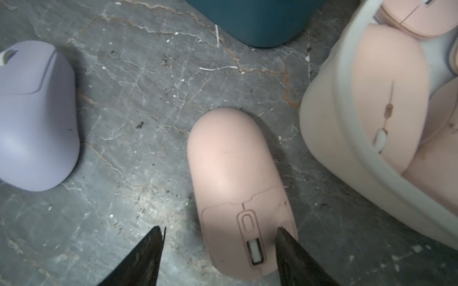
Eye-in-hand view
* **gripper line to the mouse @ (39, 128), vertical (wrist cam) (inches; count up as positive):** +1.8
* **the mouse @ (39, 128) offset from the fingertips along pointing direction (inches):** 1.6
